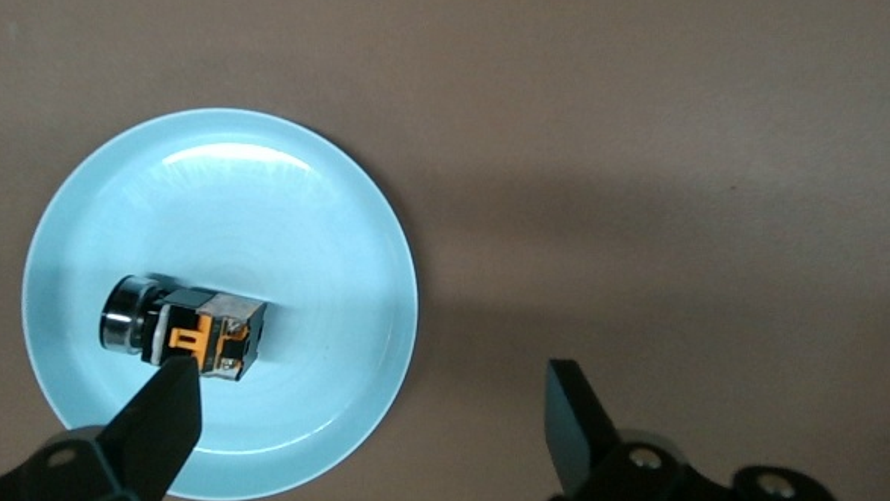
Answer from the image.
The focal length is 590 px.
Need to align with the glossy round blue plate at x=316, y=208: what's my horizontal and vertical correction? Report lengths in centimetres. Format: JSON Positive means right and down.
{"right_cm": -3.5, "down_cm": -3.2}

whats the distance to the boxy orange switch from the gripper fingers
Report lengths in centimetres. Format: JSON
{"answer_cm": 12.6}

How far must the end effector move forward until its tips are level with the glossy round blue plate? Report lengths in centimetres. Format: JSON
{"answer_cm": 12.6}

